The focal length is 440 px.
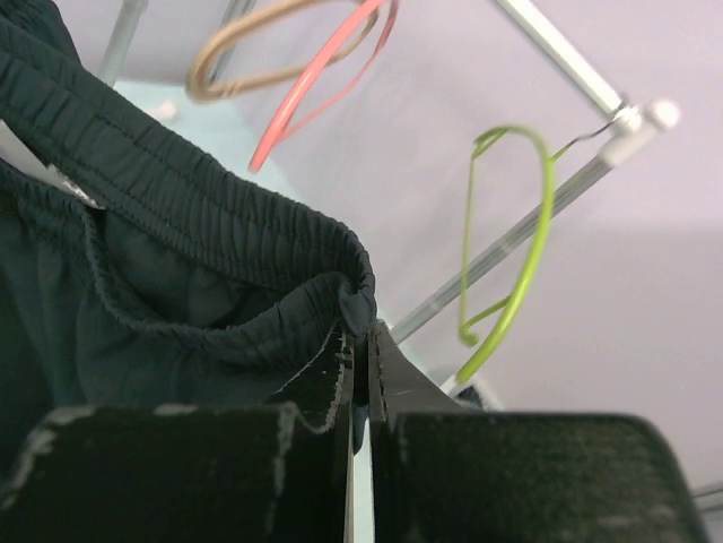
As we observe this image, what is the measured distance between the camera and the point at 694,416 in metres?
0.640

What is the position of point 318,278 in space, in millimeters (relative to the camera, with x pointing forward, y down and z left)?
(153, 1, 17)

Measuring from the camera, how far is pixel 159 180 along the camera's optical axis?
208 millimetres

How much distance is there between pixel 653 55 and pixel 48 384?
715mm

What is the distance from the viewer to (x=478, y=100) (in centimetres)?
69.7

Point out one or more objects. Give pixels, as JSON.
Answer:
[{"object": "hanger", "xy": [532, 261]}]

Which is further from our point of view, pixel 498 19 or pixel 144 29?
pixel 144 29

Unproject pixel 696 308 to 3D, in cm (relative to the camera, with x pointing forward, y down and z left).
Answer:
(60.4, 4.6, -45.6)

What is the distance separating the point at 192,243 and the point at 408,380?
0.145m

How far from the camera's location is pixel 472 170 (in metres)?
0.727

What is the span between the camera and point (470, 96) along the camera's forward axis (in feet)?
2.306

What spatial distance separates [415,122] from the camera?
0.769 m

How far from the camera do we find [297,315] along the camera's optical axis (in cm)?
15.6

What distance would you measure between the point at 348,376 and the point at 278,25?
0.971 metres

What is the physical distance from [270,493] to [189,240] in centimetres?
18.7

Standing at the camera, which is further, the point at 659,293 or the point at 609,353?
the point at 609,353

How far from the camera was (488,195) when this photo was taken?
0.727 m
